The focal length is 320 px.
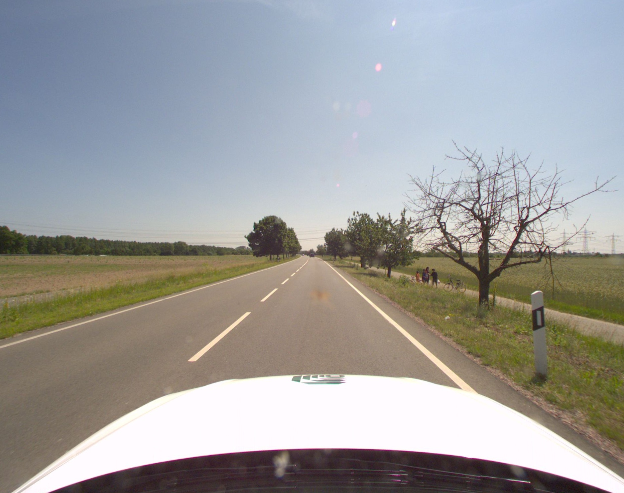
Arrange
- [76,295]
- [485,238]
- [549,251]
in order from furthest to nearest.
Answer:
[76,295], [485,238], [549,251]

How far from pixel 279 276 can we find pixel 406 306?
44.2 ft

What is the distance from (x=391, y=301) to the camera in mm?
10336

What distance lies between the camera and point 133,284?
50.0ft

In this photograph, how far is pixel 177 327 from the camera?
6.79m

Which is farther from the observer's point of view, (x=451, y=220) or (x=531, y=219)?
(x=451, y=220)

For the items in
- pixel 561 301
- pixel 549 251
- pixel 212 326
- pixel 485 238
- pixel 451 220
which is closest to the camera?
pixel 212 326

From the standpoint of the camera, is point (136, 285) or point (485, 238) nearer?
point (485, 238)

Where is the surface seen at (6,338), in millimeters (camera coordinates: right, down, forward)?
(-5762, 1714, 6121)

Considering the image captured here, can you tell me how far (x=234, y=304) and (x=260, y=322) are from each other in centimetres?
304

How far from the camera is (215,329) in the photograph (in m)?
6.61

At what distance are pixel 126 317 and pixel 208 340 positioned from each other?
3459 mm

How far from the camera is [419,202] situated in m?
12.3

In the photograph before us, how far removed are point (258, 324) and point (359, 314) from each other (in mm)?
2575

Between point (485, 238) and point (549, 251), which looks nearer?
point (549, 251)

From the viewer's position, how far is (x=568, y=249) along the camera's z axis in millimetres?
9673

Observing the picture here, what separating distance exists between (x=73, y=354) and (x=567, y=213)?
12.7m

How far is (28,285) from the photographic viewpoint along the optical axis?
77.2ft

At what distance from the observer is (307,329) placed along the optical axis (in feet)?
22.0

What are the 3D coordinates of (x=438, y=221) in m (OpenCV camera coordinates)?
(4.61, -0.88, 11.85)

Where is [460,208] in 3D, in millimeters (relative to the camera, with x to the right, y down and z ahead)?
(4677, -1173, 10186)

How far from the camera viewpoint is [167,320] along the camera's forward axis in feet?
24.9

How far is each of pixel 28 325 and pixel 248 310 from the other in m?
4.84
